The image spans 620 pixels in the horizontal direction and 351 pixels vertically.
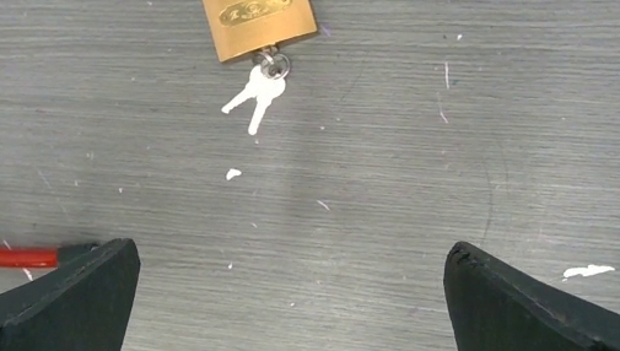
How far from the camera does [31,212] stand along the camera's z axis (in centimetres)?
38.0

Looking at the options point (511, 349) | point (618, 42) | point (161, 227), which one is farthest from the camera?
point (161, 227)

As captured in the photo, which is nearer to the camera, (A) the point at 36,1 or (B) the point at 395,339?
(B) the point at 395,339

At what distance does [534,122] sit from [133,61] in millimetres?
267

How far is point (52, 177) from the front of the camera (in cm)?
37.7

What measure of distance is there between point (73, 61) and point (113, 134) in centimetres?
6.0

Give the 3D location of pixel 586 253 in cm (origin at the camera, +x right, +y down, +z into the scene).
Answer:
(17.0, 4.8, 32.8)

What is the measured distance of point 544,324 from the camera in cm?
9.0

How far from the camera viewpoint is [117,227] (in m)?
0.371

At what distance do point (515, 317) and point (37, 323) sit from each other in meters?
0.088

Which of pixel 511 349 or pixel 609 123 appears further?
pixel 609 123

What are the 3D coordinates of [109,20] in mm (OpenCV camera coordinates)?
(-139, -108, 368)

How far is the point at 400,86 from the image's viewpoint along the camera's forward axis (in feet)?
1.122

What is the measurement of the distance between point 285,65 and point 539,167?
172 millimetres

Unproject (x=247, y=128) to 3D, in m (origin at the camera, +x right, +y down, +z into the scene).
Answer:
(-0.042, -0.031, 0.356)

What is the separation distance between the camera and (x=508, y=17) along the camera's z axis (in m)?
0.332

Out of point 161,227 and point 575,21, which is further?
point 161,227

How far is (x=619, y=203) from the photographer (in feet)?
1.067

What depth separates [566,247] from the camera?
330 millimetres

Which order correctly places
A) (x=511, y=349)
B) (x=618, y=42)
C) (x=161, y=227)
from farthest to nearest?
1. (x=161, y=227)
2. (x=618, y=42)
3. (x=511, y=349)

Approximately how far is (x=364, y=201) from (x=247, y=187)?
7.8 cm

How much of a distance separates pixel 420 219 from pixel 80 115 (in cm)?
24.6

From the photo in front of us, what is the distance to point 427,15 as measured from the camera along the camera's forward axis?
1.111ft
